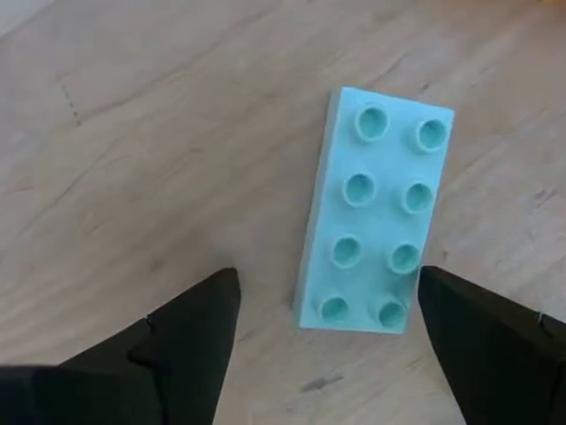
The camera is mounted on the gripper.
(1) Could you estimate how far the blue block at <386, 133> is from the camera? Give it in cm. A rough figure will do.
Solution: 10 cm from the camera.
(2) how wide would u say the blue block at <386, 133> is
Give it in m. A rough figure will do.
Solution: Just about 0.03 m.
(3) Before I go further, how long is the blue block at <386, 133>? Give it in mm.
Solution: Around 63 mm, longest side.
